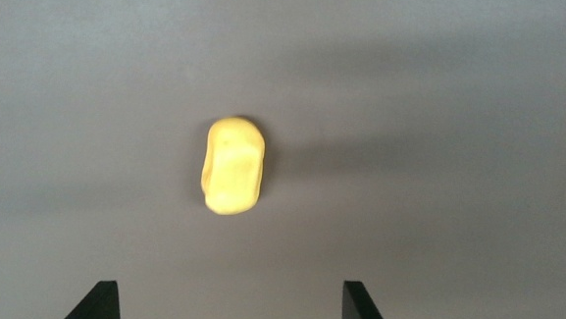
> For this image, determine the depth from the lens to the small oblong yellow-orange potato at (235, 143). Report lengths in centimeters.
Estimated at 35.0 cm.
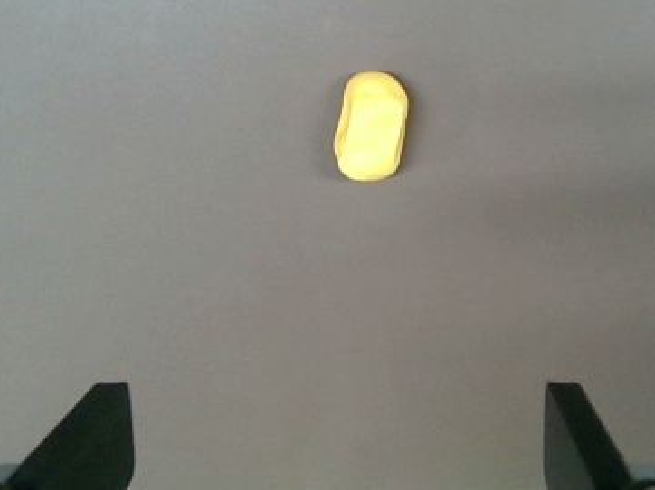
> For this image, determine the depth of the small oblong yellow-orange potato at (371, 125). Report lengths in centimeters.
Estimated at 58.2 cm.
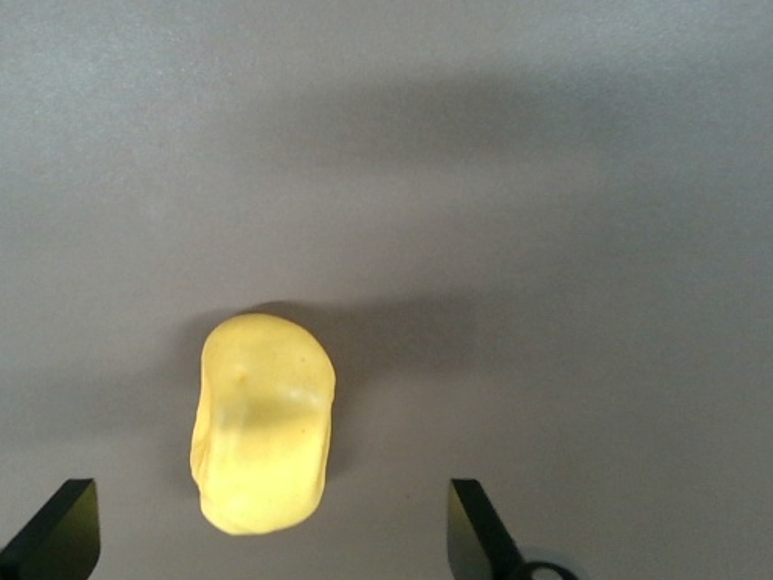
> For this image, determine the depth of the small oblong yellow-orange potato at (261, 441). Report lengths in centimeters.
Estimated at 22.4 cm.
